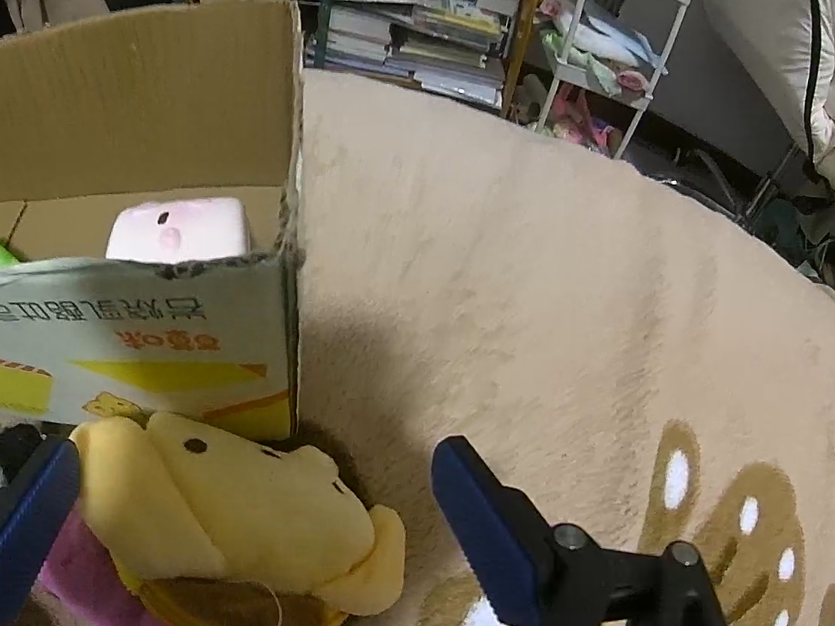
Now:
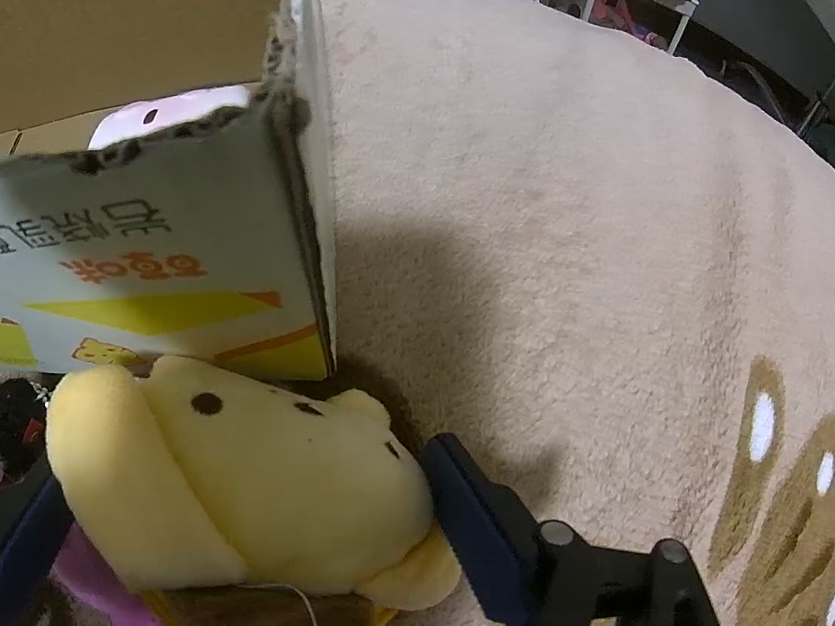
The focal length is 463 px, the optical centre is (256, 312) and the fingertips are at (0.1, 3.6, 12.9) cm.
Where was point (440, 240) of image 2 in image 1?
[385, 332]
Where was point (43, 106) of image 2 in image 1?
[51, 184]
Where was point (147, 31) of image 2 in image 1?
[156, 135]
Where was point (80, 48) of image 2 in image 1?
[95, 140]
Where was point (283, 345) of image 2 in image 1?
[260, 407]
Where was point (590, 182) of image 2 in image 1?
[518, 282]
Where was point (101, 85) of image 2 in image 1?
[108, 175]
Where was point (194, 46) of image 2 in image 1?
[194, 154]
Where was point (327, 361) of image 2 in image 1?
[292, 421]
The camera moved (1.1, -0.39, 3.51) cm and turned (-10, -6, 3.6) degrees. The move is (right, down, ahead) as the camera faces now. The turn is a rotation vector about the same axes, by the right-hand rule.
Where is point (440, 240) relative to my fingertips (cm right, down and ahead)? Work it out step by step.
Same point in image 1: (385, 332)
Lens distortion: small
Without the rotation = (385, 332) rotated by (10, 6, -3.6) degrees = (439, 240)
Parallax in x = 439 - 440 = -1 px, too small to triangulate
Depth ≈ 15.5 cm
Right of the camera ≈ 6.6 cm
Down from the camera ≈ -2.6 cm
From the fingertips = (right, down, depth) - fingertips = (6.6, -2.6, 15.5) - (0.1, 3.6, 12.9) = (6.5, -6.2, 2.6) cm
Between the fingers? no
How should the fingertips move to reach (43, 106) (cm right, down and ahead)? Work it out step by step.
Same point in image 1: (51, 184)
Lens distortion: too large to triangulate
Depth ≈ 20.8 cm
Right of the camera ≈ -11.2 cm
Down from the camera ≈ -10.9 cm
From the fingertips = (right, down, depth) - fingertips = (-11.2, -10.9, 20.8) - (0.1, 3.6, 12.9) = (-11.3, -14.5, 7.9) cm
Between the fingers? no
